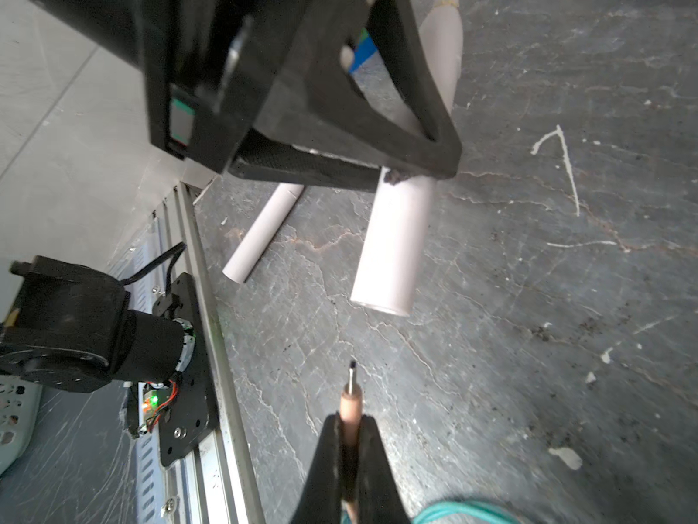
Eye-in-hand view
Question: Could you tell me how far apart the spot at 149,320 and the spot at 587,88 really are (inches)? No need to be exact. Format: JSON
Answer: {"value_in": 16}

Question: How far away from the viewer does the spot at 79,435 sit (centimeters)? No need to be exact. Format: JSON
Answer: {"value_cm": 38}

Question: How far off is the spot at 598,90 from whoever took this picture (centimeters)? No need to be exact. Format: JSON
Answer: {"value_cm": 20}

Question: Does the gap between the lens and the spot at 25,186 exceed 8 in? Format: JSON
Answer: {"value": true}

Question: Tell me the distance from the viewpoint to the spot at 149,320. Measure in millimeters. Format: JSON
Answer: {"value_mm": 294}

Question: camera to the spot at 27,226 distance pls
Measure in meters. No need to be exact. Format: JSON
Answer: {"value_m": 0.47}

